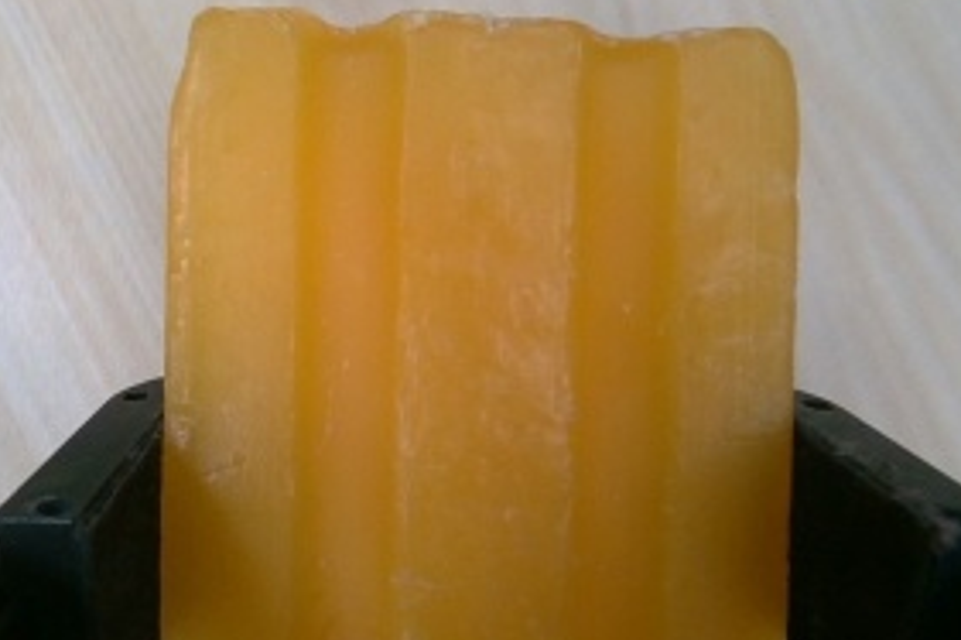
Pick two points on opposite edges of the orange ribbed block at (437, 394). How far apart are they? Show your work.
Actual size ≈ 6.4 cm
Edges: (165, 390), (791, 401)
Size in pixels = sqrt((791 - 165)^2 + (401 - 390)^2) = 626 px
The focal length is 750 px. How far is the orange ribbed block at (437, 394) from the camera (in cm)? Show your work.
Distance from the camera = focal length * actual size / size in pixels = 750 * 6.4 / 626 = 7.7 cm
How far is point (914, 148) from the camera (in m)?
0.170
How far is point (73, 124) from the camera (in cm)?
15.3
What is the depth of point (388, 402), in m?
0.075
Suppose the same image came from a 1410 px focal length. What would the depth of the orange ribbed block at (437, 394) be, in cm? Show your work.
Distance from the camera = focal length * actual size / size in pixels = 1410 * 6.4 / 626 = 14.4 cm
